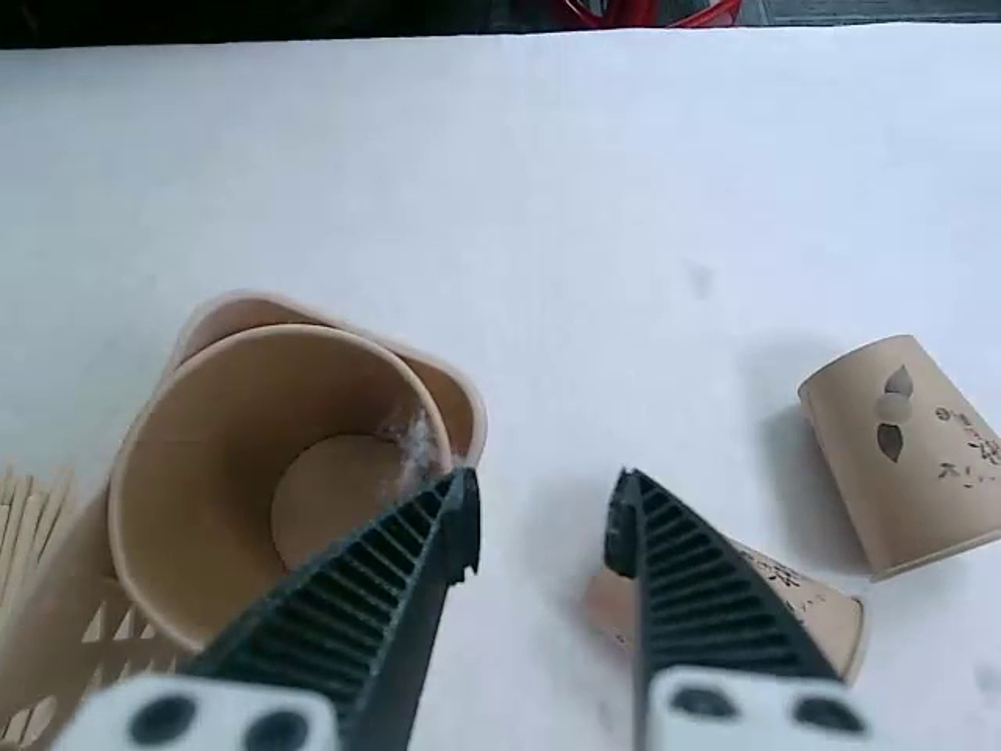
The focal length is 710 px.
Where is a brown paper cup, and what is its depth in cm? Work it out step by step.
Position in the image: (912, 454)
Edge pixels: (868, 345), (955, 552)
Size in pixels = √((955 − 868)² + (552 − 345)²) = 225 px
True size ≈ 7.9 cm
Depth = focal length × true size / size in pixels = 710 × 7.9 / 225 = 24.9 cm
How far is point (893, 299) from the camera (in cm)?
33.6
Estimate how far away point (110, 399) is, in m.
0.32
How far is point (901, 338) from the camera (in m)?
0.27
